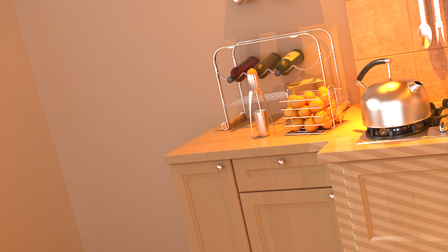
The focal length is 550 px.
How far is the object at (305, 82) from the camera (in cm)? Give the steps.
Opposite edges: (284, 84), (322, 79)
Actual size: about 17.5 cm
Size in pixels = sqrt((322 - 284)^2 + (84 - 79)^2) = 38 px
Distance = focal length * actual size / size in pixels = 550 * 17.5 / 38 = 253.3 cm
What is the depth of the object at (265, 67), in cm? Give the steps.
Opposite edges: (257, 73), (280, 56)
Actual size: about 13.1 cm
Size in pixels = sqrt((280 - 257)^2 + (73 - 56)^2) = 29 px
Distance = focal length * actual size / size in pixels = 550 * 13.1 / 29 = 248.4 cm
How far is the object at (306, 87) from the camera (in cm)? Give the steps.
Opposite edges: (284, 85), (323, 83)
Actual size: about 17.6 cm
Size in pixels = sqrt((323 - 284)^2 + (85 - 83)^2) = 39 px
Distance = focal length * actual size / size in pixels = 550 * 17.6 / 39 = 248.2 cm
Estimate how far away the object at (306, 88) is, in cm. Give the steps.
Opposite edges: (286, 91), (321, 85)
Actual size: about 16.1 cm
Size in pixels = sqrt((321 - 286)^2 + (91 - 85)^2) = 36 px
Distance = focal length * actual size / size in pixels = 550 * 16.1 / 36 = 246.0 cm
